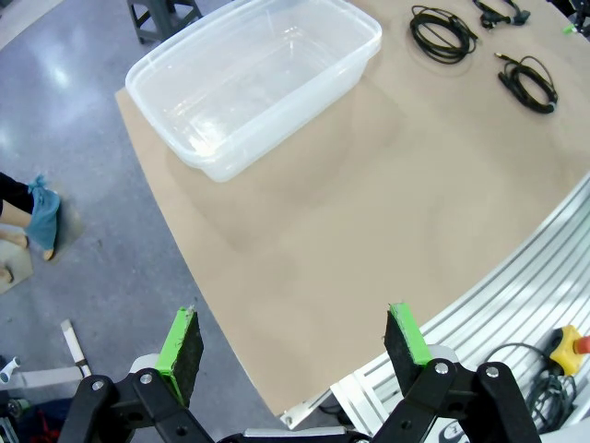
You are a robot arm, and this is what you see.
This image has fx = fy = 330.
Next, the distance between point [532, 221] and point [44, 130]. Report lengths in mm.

2322 millimeters or so.

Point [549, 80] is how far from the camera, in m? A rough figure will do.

Looks like 0.53 meters.

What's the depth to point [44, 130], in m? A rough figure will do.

1.60 meters, roughly.

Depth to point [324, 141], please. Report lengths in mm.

The camera is 482 millimeters from point [324, 141].

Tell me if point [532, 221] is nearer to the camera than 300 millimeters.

no

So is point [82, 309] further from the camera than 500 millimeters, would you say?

yes

